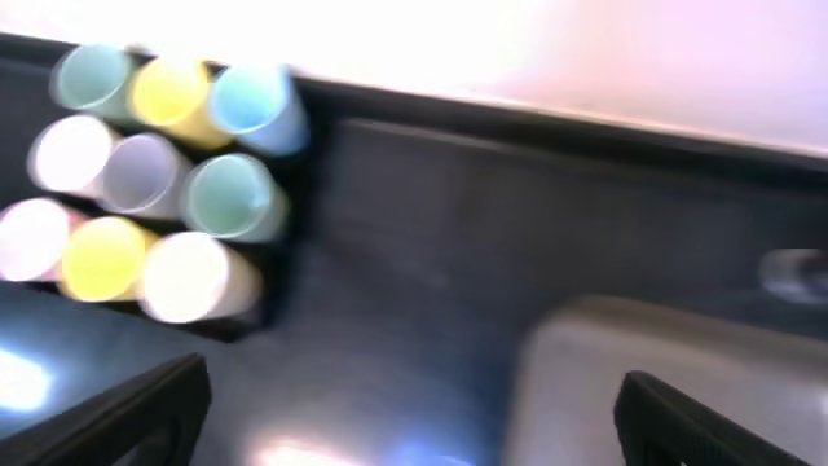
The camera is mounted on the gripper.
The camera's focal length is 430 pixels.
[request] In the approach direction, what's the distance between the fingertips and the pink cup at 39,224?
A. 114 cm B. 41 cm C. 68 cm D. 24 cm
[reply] D
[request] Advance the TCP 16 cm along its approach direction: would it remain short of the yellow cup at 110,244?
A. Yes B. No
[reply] A
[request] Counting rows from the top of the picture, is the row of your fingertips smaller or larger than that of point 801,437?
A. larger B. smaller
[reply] B
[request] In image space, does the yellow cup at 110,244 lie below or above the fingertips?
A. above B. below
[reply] A
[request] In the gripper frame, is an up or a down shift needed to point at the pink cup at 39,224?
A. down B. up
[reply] A
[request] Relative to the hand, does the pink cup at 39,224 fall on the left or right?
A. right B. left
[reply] B
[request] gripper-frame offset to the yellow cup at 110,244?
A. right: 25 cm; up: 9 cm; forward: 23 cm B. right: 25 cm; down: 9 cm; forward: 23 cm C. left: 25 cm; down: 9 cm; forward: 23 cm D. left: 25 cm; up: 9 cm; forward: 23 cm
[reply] C
